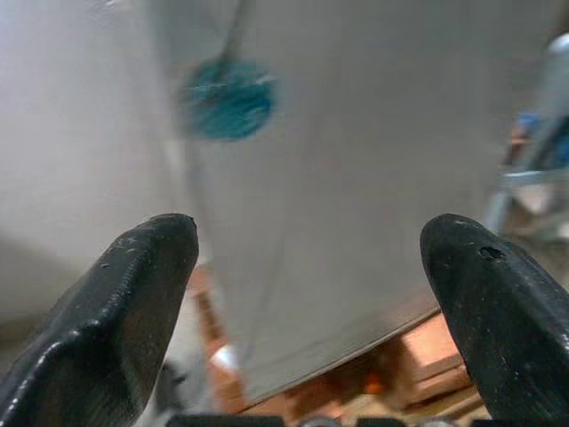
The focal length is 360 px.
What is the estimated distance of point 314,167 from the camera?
1.216ft

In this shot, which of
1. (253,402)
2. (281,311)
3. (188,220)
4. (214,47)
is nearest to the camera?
(188,220)

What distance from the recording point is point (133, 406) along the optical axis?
0.07m

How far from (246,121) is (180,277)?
0.24 m

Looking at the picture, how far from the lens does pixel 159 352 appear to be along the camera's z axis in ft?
0.26

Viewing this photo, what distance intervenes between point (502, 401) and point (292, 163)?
0.985ft

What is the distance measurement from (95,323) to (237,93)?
0.26 meters

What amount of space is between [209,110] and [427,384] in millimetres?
673

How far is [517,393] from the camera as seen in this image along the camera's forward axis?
0.07 meters

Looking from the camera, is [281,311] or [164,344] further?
[281,311]

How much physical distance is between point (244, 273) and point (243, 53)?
23.5 cm

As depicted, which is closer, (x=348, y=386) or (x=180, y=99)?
(x=180, y=99)

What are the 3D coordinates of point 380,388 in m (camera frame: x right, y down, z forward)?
(0.208, 0.388, 0.797)

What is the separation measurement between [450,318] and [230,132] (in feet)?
0.83

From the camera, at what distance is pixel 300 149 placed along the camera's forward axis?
350 millimetres

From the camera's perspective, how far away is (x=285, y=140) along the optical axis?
1.103ft

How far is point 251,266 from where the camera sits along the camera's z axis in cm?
41.1

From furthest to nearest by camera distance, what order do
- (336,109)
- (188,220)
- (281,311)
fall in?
1. (281,311)
2. (336,109)
3. (188,220)

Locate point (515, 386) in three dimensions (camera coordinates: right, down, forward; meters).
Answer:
(0.041, 0.031, 0.065)

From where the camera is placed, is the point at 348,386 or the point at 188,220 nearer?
the point at 188,220

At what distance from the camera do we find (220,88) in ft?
0.93

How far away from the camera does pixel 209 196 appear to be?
336mm

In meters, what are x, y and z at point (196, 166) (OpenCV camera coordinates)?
(-0.078, -0.040, 0.313)
